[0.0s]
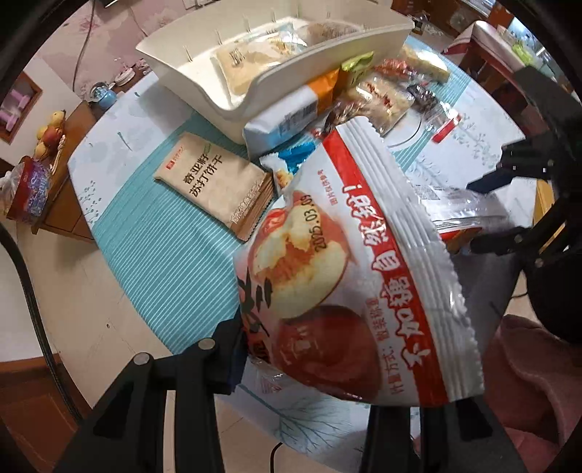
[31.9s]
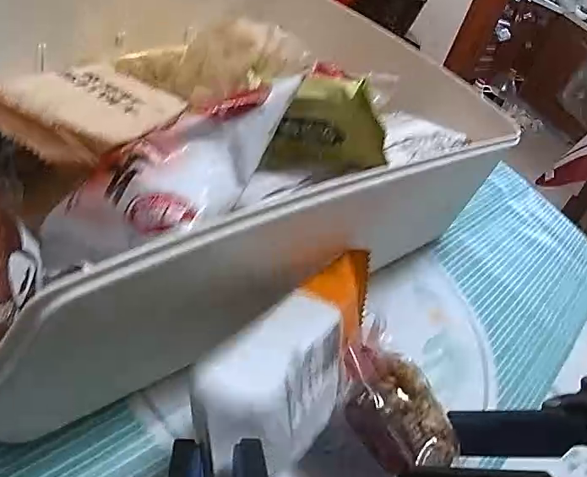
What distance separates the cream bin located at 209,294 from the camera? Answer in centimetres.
That's 15.2 cm.
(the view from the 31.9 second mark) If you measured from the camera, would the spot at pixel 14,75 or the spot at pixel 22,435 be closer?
The spot at pixel 22,435.
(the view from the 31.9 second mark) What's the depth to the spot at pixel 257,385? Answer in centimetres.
The spot at pixel 257,385 sits about 12.2 cm away.
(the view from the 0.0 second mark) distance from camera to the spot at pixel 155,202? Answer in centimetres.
Close to 20.1 cm.
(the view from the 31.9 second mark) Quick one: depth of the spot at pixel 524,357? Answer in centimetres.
27.3 cm or so.
